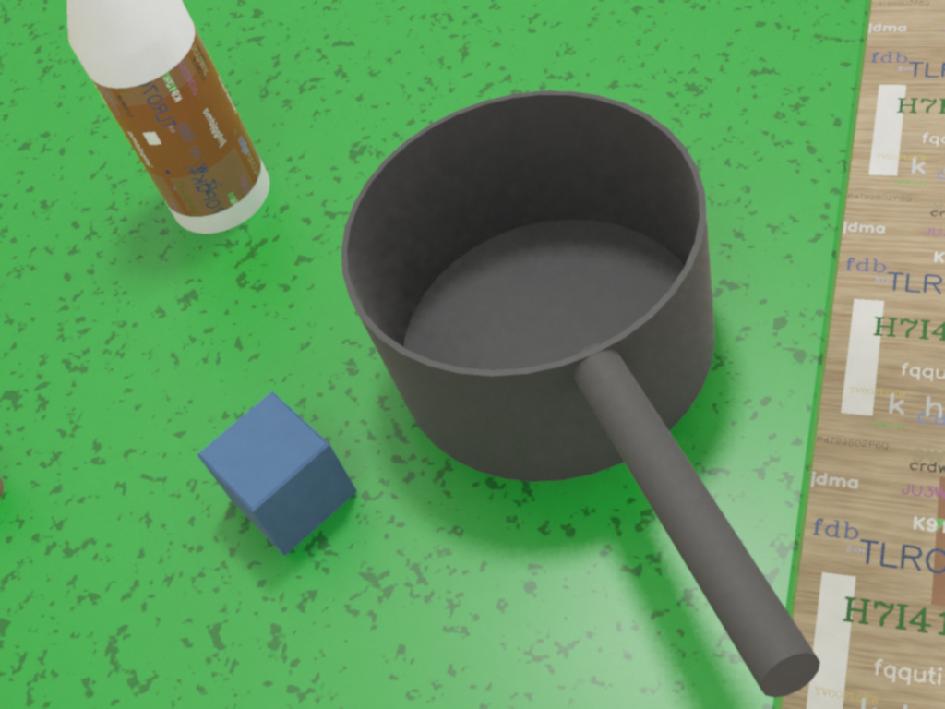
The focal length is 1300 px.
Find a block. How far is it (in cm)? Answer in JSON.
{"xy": [278, 472], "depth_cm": 60.5}
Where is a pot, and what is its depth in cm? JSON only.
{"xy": [549, 279], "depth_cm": 69.2}
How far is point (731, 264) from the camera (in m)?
0.677
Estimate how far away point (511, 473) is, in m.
0.625
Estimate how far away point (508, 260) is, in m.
0.706
